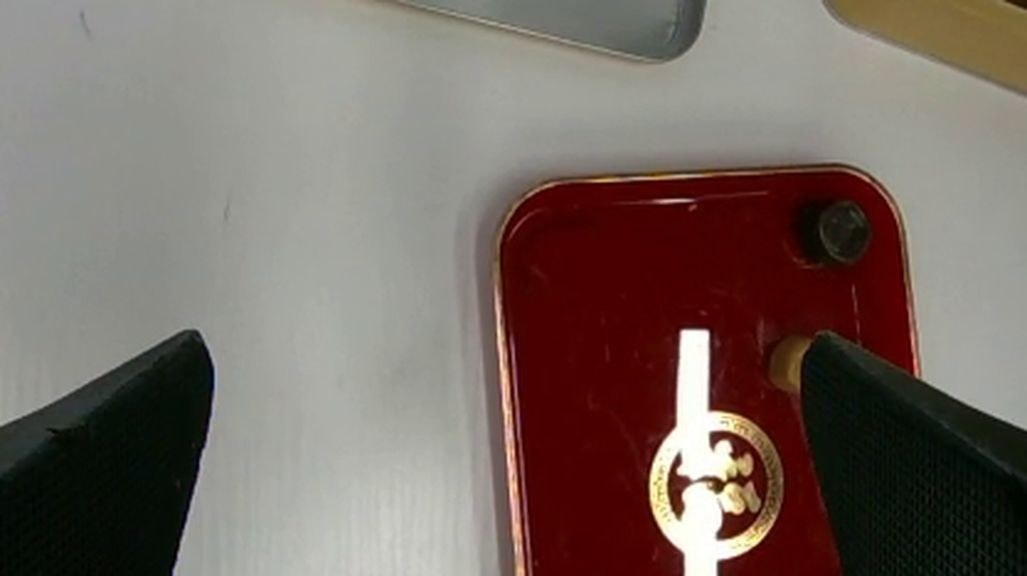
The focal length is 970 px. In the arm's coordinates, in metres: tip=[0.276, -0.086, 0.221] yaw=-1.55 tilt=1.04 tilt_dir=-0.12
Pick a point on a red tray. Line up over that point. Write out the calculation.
Red tray: at (599, 390)
Where the gripper would land: (380, 378)
Offset right in the image ≈ 0.082 m
Offset up in the image ≈ -0.005 m
Image right, in the arm's axes = (cos(yaw), sin(yaw)) = (cos(-1.55), sin(-1.55)) = (0.021, -1.000)
Image up, in the arm's axes = (-sin(yaw), cos(yaw)) = (1.000, 0.021)
Move = offset right × image right + offset up × image up = 0.082 × (0.021, -1.000) + (-0.005) × (1.000, 0.021) = (-0.003, -0.082) m
Target = tip + move = (0.276, -0.086) + (-0.003, -0.082) = (0.273, -0.168) m
Length of the move = √((-0.003)² + (-0.082)²) = 0.082 m
Lined up already (within 0.02 m)? 0.082 ≥ 0.02, so no
